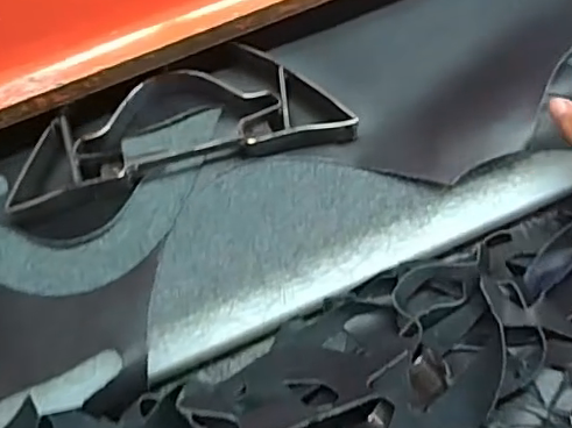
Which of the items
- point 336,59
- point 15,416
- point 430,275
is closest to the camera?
point 15,416

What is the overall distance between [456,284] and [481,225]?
5.3 centimetres

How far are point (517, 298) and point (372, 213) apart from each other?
124 millimetres

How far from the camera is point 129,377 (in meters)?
0.477

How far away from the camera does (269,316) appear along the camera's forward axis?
489 millimetres

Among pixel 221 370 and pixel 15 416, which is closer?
pixel 15 416

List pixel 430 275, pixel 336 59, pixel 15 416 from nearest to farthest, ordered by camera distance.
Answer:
pixel 15 416 → pixel 430 275 → pixel 336 59

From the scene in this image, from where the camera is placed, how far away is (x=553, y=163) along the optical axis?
53.1 cm

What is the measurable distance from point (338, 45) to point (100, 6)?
0.653ft

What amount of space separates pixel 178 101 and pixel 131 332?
0.195 m

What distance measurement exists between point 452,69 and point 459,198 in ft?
0.361

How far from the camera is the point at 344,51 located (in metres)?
0.563

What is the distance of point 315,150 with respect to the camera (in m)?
0.534

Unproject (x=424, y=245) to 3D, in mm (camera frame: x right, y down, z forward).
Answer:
(107, 24, 508)

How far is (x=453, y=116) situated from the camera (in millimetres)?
523

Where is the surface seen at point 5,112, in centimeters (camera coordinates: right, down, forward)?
(-20.2, -7.4, 48.2)

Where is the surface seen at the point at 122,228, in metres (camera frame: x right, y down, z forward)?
(-0.124, 0.011, 0.512)

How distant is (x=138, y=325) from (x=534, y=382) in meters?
0.288

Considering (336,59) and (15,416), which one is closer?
(15,416)

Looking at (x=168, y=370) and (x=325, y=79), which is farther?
(x=325, y=79)

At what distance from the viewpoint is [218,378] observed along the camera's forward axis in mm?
512

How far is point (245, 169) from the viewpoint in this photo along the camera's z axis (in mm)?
529

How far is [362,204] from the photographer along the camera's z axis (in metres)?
0.517
